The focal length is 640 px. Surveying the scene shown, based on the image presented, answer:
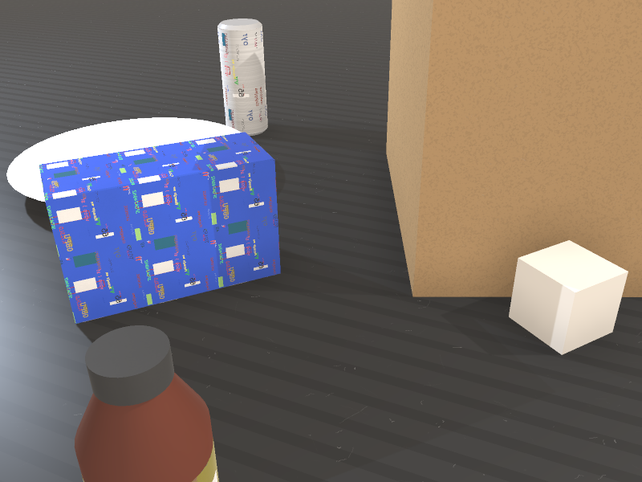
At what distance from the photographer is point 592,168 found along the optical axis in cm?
42.9

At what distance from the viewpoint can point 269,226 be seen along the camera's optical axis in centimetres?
48.9

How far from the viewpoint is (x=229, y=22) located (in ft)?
2.476

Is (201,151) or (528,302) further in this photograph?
(201,151)

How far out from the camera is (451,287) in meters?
0.478

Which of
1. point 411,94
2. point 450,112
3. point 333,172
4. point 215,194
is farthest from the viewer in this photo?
point 333,172

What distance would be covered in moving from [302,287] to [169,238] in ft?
0.358

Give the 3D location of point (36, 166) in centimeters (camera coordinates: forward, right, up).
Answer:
(67.8, -30.3, 7.9)

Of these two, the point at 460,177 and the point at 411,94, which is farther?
the point at 411,94

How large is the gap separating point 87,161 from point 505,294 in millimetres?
326

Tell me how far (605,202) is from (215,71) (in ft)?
2.591

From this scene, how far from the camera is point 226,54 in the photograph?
29.59 inches

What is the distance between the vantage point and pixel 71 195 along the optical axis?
41.5cm

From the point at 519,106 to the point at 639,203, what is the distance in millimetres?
115

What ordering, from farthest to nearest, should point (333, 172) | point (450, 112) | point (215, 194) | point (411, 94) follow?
point (333, 172), point (411, 94), point (215, 194), point (450, 112)

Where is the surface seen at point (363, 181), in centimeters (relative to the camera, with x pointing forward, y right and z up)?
(67.3, 4.5, 6.3)

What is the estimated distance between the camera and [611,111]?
1.344 ft

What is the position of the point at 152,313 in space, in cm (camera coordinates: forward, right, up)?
(46.8, -12.4, -5.3)

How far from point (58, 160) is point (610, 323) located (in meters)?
0.578

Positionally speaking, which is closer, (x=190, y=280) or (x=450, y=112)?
(x=450, y=112)

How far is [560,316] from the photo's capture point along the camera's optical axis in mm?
413

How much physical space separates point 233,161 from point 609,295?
0.895 ft

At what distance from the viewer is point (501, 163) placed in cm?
42.9
